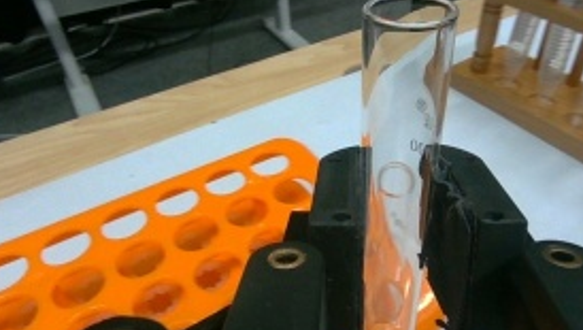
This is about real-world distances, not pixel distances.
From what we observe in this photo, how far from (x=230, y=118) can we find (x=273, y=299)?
0.932 ft

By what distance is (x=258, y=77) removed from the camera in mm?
422

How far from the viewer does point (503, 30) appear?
0.42 metres

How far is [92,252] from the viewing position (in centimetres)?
19.0

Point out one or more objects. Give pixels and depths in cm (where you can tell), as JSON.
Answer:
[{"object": "clear glass test tube", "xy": [403, 147]}, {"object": "orange rack", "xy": [113, 256], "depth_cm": 18.8}]

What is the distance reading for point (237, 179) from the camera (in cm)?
25.0

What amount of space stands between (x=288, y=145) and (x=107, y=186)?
127mm

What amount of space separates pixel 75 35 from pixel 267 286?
2.09m

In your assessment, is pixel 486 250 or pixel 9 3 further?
pixel 9 3

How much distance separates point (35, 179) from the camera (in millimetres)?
335

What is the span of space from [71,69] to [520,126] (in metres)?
1.51

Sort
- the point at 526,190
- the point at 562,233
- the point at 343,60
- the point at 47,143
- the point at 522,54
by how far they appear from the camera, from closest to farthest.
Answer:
the point at 562,233
the point at 526,190
the point at 522,54
the point at 47,143
the point at 343,60

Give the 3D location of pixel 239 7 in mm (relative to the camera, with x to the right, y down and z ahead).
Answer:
(-222, -695, 2094)

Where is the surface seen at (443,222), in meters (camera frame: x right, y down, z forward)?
(0.026, 0.010, 0.076)

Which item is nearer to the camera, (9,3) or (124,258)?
(124,258)

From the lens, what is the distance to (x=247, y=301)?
6.2 centimetres

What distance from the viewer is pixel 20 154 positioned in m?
0.36

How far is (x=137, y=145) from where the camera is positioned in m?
0.36
